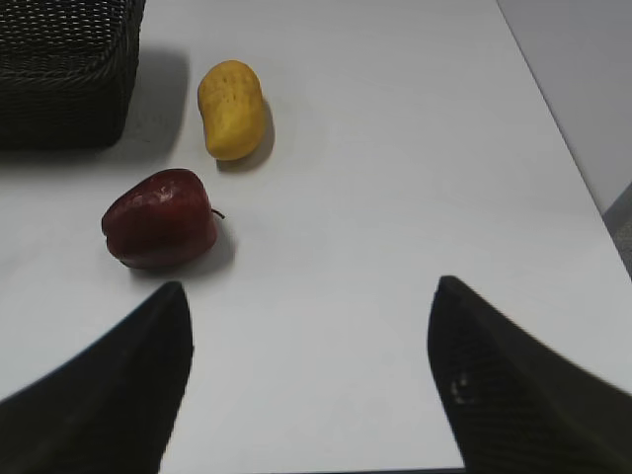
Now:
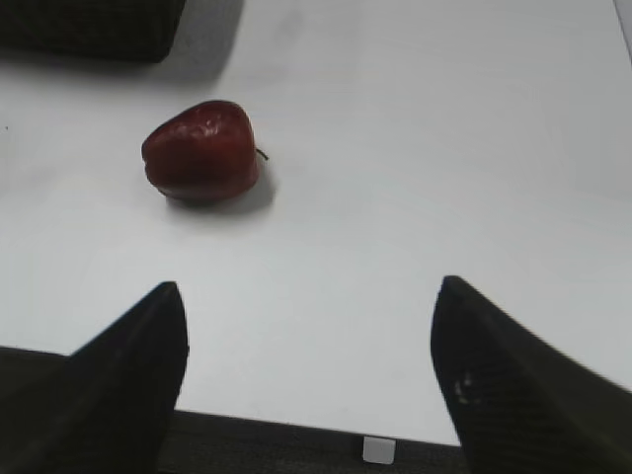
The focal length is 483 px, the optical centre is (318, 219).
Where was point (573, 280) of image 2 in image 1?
[528, 290]
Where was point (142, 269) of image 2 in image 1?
hidden
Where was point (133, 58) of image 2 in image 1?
[87, 145]
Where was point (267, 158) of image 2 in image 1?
[223, 217]
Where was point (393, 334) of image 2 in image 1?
[368, 367]
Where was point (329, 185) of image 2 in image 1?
[287, 235]
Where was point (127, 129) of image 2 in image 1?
[86, 210]
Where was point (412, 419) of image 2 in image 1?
[398, 449]
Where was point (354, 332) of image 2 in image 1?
[329, 371]
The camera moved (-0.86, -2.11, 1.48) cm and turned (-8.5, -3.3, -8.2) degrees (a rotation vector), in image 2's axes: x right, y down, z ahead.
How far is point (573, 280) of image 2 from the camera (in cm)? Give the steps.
In image 1: (528, 290)
Lens distortion: small
Corrected for the turn = (528, 290) rotated by (8.5, 3.3, 8.2) degrees = (551, 250)
Disparity in y = 250 - 280 = -30 px
Pixels from centre = 250 - 219 = 31 px
Depth = (focal length * move down - pixels from centre * move ahead) / disparity = (483 * (-2.11) - 31 * 1.48) / (-30) = (-1019.13 - 45.88) / (-30) = -1065.01 / (-30) = 35.5 cm
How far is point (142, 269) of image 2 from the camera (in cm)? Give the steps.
In image 1: hidden, so can't triangulate
Estimated depth ~ 33.9 cm
